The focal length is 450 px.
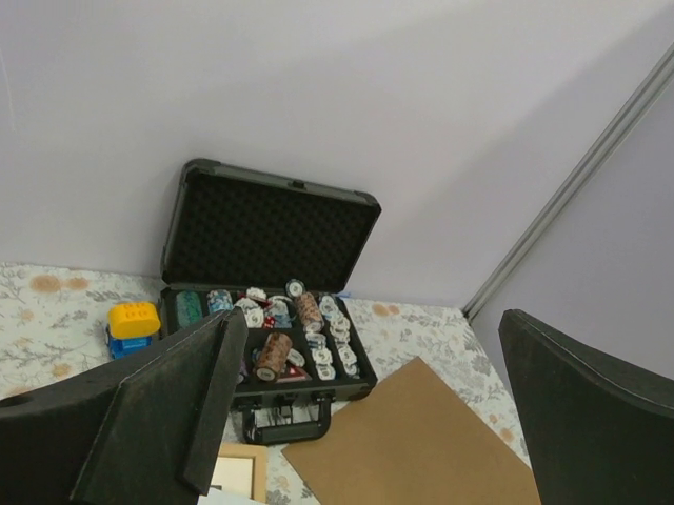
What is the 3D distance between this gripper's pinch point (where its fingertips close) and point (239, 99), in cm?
56.9

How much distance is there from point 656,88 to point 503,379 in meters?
0.667

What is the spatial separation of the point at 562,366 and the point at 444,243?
898mm

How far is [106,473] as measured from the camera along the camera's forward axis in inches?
3.05

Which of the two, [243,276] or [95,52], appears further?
[243,276]

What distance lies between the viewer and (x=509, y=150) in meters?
0.843

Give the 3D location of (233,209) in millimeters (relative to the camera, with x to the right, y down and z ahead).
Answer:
(-156, -65, 709)

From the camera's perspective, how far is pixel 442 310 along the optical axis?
109.9 cm

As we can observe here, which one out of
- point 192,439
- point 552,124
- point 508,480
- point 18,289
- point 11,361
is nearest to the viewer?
point 192,439

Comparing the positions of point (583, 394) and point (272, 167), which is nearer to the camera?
point (583, 394)

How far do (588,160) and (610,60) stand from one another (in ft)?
0.683

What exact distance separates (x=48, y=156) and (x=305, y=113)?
1.146ft

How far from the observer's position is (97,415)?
2.95 inches

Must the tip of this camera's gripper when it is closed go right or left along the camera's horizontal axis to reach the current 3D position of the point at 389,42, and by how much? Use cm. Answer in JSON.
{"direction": "right", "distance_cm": 6.4}

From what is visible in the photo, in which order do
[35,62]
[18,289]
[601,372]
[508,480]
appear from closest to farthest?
[601,372] → [35,62] → [18,289] → [508,480]

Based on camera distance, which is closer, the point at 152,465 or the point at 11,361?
the point at 152,465

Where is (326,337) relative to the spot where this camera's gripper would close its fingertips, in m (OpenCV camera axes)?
(-0.027, 0.129, 0.653)

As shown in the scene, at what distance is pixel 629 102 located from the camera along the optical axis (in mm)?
830

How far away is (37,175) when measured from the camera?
0.649 m

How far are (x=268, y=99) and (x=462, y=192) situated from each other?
1.398 feet

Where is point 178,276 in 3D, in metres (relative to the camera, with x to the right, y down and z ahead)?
(-0.251, 0.038, 0.750)

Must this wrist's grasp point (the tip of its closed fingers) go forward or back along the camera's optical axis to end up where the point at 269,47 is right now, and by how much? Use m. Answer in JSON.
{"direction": "forward", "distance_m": 0.462}

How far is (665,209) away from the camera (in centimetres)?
77.6

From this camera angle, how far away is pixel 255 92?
0.646 meters

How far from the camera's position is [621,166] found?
857mm

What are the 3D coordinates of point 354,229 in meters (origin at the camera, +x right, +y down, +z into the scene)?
(0.033, -0.040, 0.811)

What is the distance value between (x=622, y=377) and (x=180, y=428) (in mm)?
94
